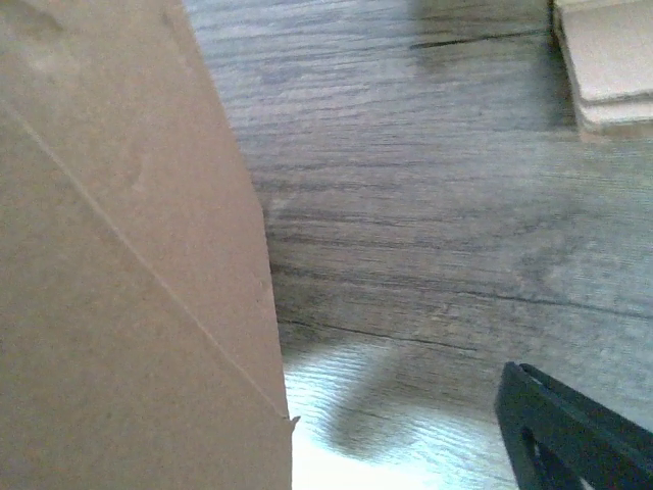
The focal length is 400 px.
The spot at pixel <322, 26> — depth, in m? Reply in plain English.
In camera coordinates, the spot at pixel <322, 26> has a depth of 0.189 metres.
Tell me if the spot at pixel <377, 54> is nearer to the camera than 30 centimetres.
yes
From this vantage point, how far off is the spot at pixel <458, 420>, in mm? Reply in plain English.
Looking through the camera, the spot at pixel <458, 420> is about 142 millimetres away.
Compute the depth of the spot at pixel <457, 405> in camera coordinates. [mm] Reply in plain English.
The z-distance from the camera to the spot at pixel <457, 405> is 143 millimetres.
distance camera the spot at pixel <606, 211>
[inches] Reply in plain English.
In camera coordinates, the spot at pixel <606, 211> has a depth of 5.4 inches.
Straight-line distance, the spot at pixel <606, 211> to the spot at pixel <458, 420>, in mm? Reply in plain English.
distance from the spot at pixel <606, 211> to the spot at pixel <458, 420> is roughly 89 millimetres
